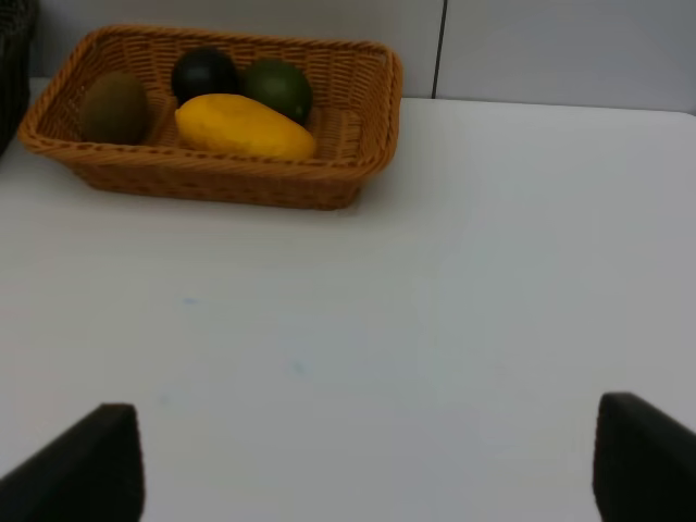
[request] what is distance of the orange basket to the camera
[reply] It's 53.4 centimeters away.
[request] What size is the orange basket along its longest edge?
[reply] Approximately 29.7 centimeters.
